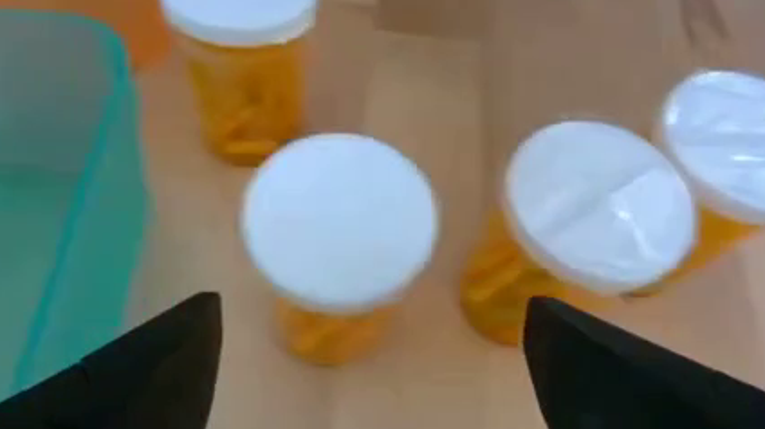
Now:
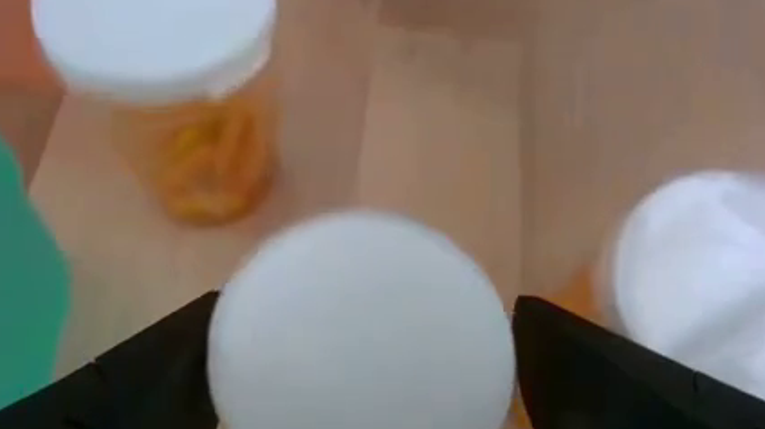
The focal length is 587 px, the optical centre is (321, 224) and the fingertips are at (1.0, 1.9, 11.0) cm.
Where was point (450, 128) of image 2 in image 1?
[428, 103]
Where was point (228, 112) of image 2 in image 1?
[284, 59]
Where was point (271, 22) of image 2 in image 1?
[315, 1]
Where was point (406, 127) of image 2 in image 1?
[396, 101]
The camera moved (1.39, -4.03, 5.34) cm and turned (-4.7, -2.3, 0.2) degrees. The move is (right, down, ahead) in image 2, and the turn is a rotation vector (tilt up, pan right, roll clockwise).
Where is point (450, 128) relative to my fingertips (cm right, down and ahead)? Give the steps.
Same point in image 1: (428, 103)
Lens distortion: small
Corrected for the turn = (428, 103) rotated by (4.7, 2.3, -0.2) degrees = (455, 50)
Shift in y = 50 − 128 = -78 px
Pixels from centre = 50 − 224 = -174 px
Depth = (focal length × move down − pixels from centre × move ahead) / shift = (587 × (-4.03) − (-174) × 5.34) / (-78) = (-2365.61 − (-929.16)) / (-78) = -1436.45 / (-78) = 18.4 cm
Right of the camera = (x − centre x) × depth / focal length = (450 − 321) × 18.4 / 587 = 4.0 cm
Down from the camera = (y − centre y) × depth / focal length = (128 − 224) × 18.4 / 587 = -3.0 cm
From the fingertips = (right, down, depth) − fingertips = (4.0, -3.0, 18.4) − (1.0, 1.9, 11.0) = (3.0, -4.9, 7.4) cm
Would closing now pinch that exact spot? no
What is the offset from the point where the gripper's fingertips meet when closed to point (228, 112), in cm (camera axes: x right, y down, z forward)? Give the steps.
Same point in image 1: (284, 59)
Lens distortion: small
Corrected for the turn = (284, 59) rotated by (4.7, 2.3, -0.2) degrees = (306, 6)
Shift in y = 6 − 112 = -106 px
Pixels from centre = 6 − 224 = -218 px
Depth = (focal length × move down − pixels from centre × move ahead) / shift = (587 × (-4.03) − (-218) × 5.34) / (-106) = (-2365.61 − (-1164.12)) / (-106) = -1201.49 / (-106) = 11.3 cm
Right of the camera = (x − centre x) × depth / focal length = (228 − 321) × 11.3 / 587 = -1.8 cm
Down from the camera = (y − centre y) × depth / focal length = (112 − 224) × 11.3 / 587 = -2.2 cm
From the fingertips = (right, down, depth) − fingertips = (-1.8, -2.2, 11.3) − (1.0, 1.9, 11.0) = (-2.8, -4.1, 0.3) cm
Would closing now pinch that exact spot? no
